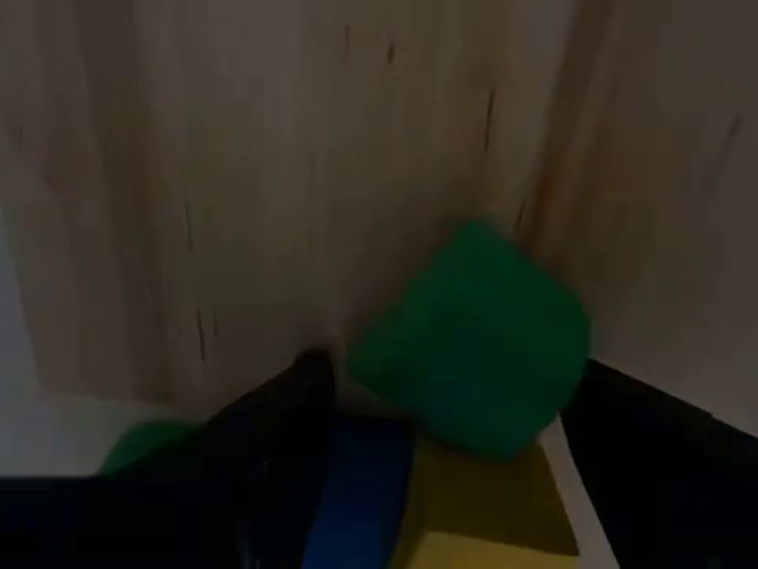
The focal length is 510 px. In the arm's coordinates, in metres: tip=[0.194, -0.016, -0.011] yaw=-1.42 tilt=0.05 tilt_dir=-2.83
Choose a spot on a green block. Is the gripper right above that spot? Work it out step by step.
Green block: pixel (471, 339)
Where the gripper would land: (455, 379)
Error right in the picture ≈ 0.000 m
Error up in the picture ≈ 0.020 m
Picture right, in the arm's axes = (cos(yaw), sin(yaw)) = (cos(-1.42), sin(-1.42)) = (0.150, -0.989)
Picture up, in the arm's axes = (-sin(yaw), cos(yaw)) = (0.989, 0.150)
Move = error right × picture right + error up × picture up = 0.000 × (0.150, -0.989) + 0.020 × (0.989, 0.150) = (0.020, 0.003) m
New position = tip + move = (0.194, -0.016) + (0.020, 0.003) = (0.214, -0.013) m
Distance to move = √(0.020² + 0.003²) = 0.02022 m
Lined up (within 0.02 m)? 0.02022 ≥ 0.02, so no
